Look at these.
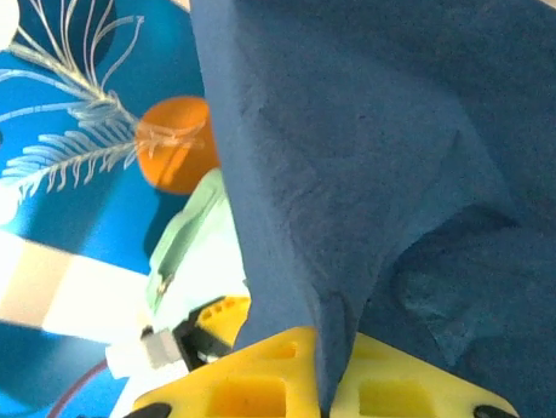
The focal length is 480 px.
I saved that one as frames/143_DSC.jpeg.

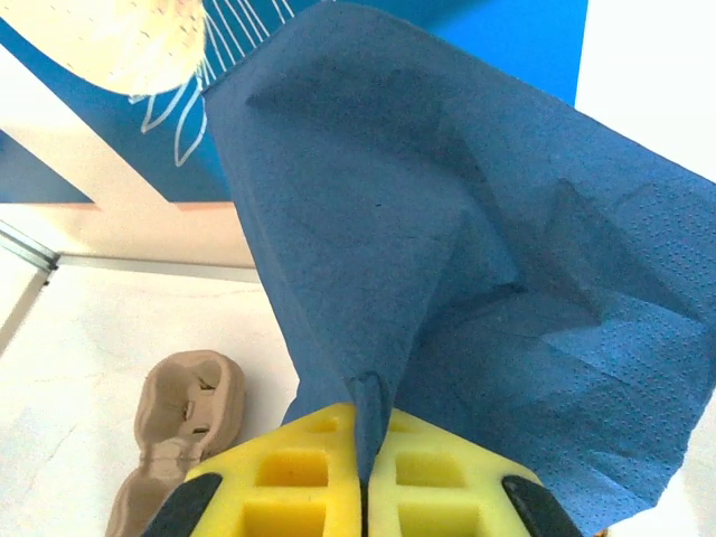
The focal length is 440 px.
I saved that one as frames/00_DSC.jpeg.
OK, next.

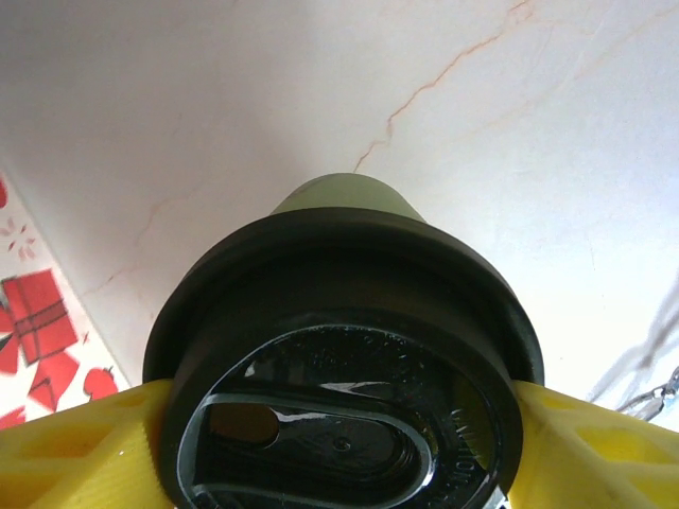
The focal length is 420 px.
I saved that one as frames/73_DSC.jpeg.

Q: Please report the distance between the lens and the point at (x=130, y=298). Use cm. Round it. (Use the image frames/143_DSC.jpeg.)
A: 82
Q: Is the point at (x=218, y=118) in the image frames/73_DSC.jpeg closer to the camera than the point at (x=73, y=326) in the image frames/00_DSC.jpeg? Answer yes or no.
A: Yes
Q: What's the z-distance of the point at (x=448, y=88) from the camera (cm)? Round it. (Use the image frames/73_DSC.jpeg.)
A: 21
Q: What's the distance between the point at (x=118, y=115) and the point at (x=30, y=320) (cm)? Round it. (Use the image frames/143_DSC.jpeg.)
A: 33
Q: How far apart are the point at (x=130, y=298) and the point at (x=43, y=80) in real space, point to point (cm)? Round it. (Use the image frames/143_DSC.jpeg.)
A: 37
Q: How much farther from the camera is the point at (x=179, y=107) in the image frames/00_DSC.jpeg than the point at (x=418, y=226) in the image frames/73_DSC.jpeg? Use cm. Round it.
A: 28
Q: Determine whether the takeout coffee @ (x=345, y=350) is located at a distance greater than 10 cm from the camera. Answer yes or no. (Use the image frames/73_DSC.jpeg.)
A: No
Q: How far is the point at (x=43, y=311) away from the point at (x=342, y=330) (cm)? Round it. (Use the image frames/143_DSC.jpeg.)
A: 78
